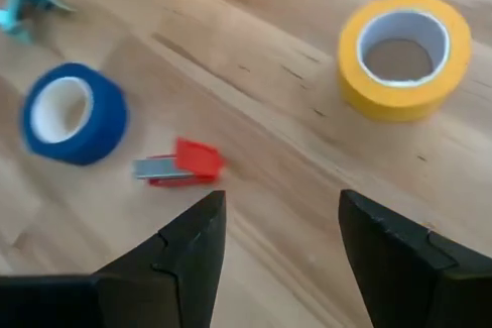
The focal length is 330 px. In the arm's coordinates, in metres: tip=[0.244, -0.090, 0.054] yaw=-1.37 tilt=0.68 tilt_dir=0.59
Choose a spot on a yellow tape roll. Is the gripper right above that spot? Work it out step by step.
Yellow tape roll: at (409, 16)
Spot straight below the gripper: (315, 214)
Gap right in the picture ≈ 0.055 m
Gap up in the picture ≈ 0.096 m
Picture right, in the arm's axes = (cos(yaw), sin(yaw)) = (cos(-1.37), sin(-1.37)) = (0.199, -0.980)
Picture up, in the arm's axes = (-sin(yaw), cos(yaw)) = (0.980, 0.199)
Move = gap right × picture right + gap up × picture up = 0.055 × (0.199, -0.980) + 0.096 × (0.980, 0.199) = (0.105, -0.035) m
Target = tip + move = (0.244, -0.090) + (0.105, -0.035) = (0.349, -0.125) m
Distance to move = √(0.105² + (-0.035)²) = 0.111 m
Lined up (within 0.02 m)? 0.111 ≥ 0.02, so no
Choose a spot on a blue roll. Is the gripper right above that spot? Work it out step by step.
Blue roll: at (72, 87)
Spot straight below the gripper: (315, 214)
Gap right in the picture ≈ -0.153 m
Gap up in the picture ≈ 0.083 m
Picture right, in the arm's axes = (cos(yaw), sin(yaw)) = (cos(-1.37), sin(-1.37)) = (0.199, -0.980)
Picture up, in the arm's axes = (-sin(yaw), cos(yaw)) = (0.980, 0.199)
Move = gap right × picture right + gap up × picture up = -0.153 × (0.199, -0.980) + 0.083 × (0.980, 0.199) = (0.051, 0.166) m
Target = tip + move = (0.244, -0.090) + (0.051, 0.166) = (0.295, 0.076) m
Distance to move = √(0.051² + 0.166²) = 0.174 m
Lined up (within 0.02 m)? 0.174 ≥ 0.02, so no
